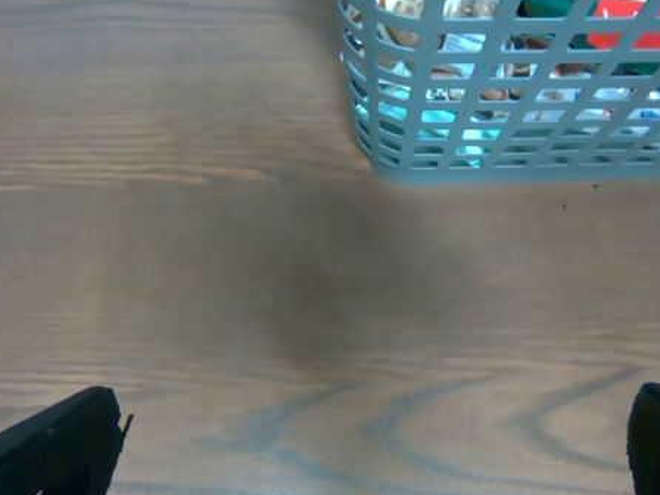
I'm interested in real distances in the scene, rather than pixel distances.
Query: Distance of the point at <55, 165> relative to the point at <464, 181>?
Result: about 14.8 inches
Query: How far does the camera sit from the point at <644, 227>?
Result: about 16.1 inches
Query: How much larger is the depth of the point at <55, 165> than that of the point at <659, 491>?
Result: about 14.4 inches
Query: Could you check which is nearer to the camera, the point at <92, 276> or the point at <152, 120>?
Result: the point at <92, 276>
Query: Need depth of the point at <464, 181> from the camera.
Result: about 16.9 inches
